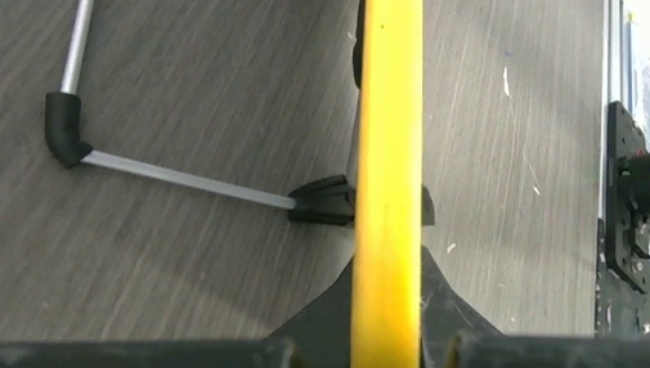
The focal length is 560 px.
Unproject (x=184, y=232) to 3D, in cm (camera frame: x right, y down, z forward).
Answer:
(-5.3, 1.9, 22.6)

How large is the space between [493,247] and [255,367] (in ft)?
1.116

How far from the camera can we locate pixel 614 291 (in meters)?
0.448

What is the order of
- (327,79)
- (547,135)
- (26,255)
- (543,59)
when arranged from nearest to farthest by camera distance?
1. (26,255)
2. (327,79)
3. (547,135)
4. (543,59)

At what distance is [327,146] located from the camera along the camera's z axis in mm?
285

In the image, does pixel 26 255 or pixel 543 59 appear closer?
pixel 26 255

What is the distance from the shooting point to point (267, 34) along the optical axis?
0.280 m

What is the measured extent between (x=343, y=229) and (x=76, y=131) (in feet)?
0.409

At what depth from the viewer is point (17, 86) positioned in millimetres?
203

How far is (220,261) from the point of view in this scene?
0.232 metres

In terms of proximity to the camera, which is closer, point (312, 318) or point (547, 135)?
point (312, 318)

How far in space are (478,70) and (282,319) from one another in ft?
0.828

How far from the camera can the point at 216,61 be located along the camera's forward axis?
0.258m

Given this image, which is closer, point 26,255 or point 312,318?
point 312,318

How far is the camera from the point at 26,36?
20.9 cm

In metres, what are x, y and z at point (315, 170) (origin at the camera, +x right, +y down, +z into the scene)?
(-0.003, -0.007, 0.276)

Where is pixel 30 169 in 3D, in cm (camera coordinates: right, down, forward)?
(-9.7, -0.5, 19.9)

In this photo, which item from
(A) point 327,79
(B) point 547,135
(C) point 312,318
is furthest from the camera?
(B) point 547,135

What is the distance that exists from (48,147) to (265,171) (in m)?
0.087

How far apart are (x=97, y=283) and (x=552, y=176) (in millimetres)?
354

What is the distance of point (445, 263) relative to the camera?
0.320m

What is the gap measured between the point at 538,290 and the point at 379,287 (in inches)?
13.74

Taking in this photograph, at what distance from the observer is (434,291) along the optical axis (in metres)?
0.102
